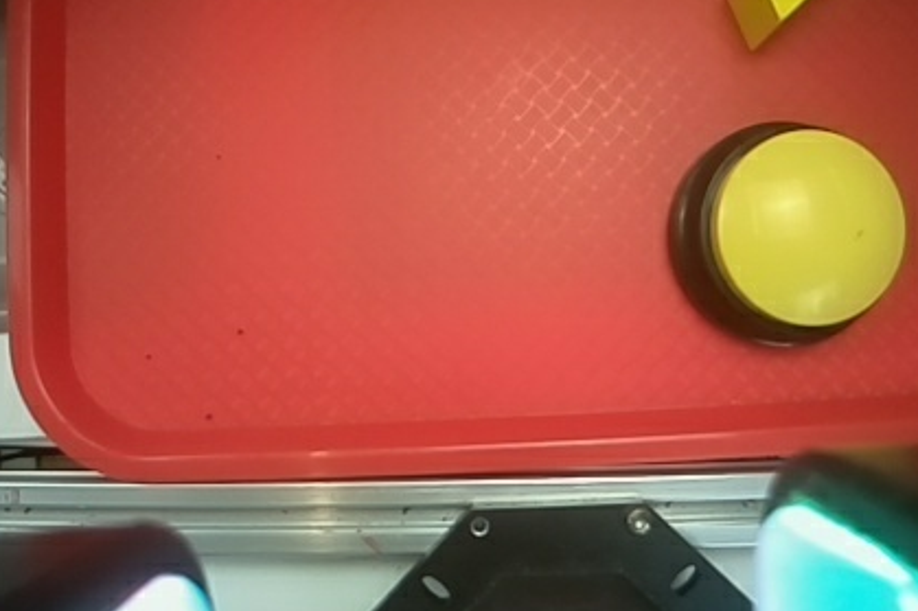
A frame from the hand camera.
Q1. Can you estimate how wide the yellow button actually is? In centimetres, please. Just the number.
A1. 7.0

